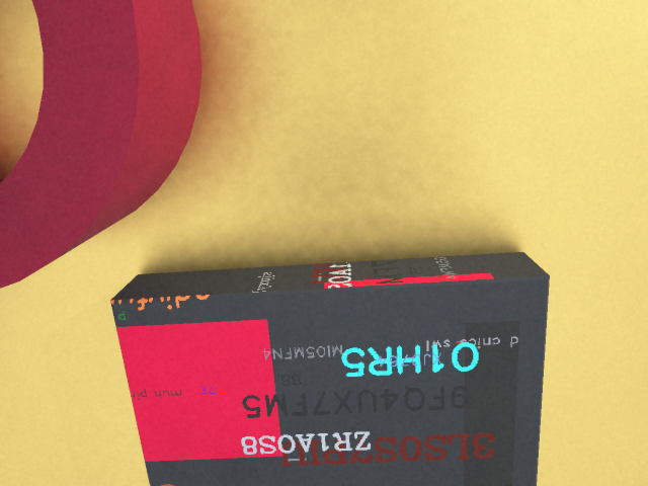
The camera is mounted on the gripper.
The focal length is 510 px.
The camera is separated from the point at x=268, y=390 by 0.152 meters.
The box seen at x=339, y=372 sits 0.150 meters from the camera.
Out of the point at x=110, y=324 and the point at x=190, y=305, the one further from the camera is the point at x=110, y=324.
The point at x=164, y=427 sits 0.157 meters from the camera.
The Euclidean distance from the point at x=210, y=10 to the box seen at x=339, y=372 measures 0.110 meters.
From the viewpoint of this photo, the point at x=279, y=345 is 0.148 meters away.
